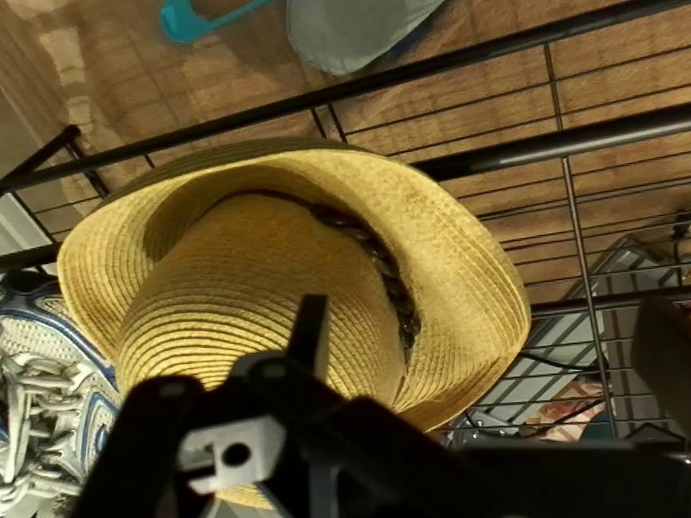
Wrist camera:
Relative to the camera, the rail at 529,149 sits at a depth of 29.2 centimetres.
Relative to the camera, the spot at 113,66 sits at a depth of 67.7 centimetres.
Relative to the camera, the spot at 662,15 sits at a depth of 50.8 centimetres.
Relative to the camera, the spot at 333,61 sits at a depth of 59.7 centimetres.
Relative to the camera, the spot at 104,447 sits at a depth of 9.4 centimetres.
